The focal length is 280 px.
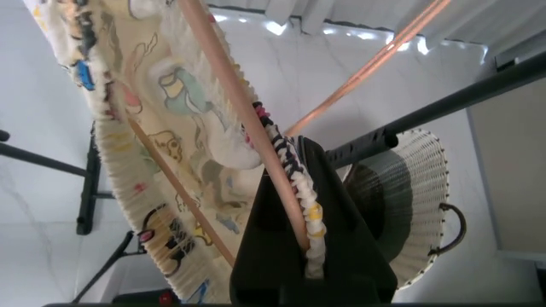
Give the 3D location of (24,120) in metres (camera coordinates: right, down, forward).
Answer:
(-0.879, -0.114, 0.976)

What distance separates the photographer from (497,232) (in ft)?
4.244

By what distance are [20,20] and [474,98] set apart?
4.739 ft

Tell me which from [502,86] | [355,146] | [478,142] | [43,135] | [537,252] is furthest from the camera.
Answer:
[478,142]

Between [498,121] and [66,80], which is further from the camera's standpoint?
[498,121]

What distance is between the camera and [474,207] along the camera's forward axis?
1310mm

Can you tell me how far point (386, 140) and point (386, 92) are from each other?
1.008 m

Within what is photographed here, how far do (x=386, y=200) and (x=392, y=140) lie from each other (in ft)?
2.199

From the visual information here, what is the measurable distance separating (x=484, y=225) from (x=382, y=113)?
0.728 metres

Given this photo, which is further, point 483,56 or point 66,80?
point 483,56

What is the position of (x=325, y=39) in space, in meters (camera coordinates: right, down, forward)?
(0.260, -0.534, 1.300)

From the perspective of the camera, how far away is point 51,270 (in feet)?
2.986

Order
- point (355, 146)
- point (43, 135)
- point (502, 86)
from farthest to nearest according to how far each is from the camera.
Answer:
point (43, 135) → point (355, 146) → point (502, 86)

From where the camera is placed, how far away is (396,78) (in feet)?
4.438

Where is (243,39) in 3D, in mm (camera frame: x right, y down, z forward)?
(-118, -498, 1215)

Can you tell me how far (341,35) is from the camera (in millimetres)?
1324

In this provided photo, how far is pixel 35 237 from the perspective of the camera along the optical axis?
36.12 inches

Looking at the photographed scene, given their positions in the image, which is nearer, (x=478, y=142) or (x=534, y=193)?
(x=534, y=193)

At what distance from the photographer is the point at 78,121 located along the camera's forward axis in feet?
3.333

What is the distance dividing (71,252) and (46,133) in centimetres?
43.4

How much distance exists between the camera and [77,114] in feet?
3.345

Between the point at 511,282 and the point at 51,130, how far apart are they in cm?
207.0

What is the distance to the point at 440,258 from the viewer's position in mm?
1220
